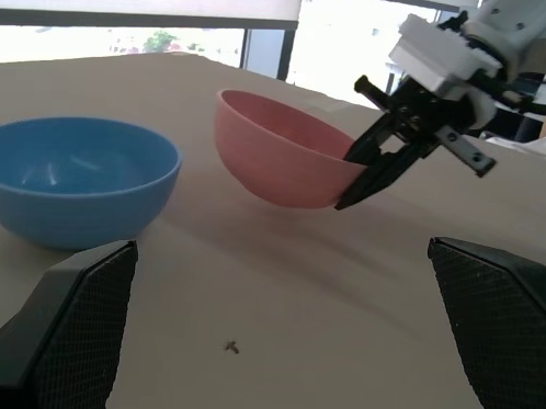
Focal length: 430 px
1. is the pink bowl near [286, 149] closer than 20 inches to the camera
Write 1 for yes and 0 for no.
1
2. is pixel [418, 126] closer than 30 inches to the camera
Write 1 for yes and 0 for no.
1
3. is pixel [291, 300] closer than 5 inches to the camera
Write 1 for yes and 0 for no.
0
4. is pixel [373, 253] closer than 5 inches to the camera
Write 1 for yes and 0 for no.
0
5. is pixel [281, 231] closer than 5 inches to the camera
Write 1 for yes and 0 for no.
0
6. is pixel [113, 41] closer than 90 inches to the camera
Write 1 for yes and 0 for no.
1
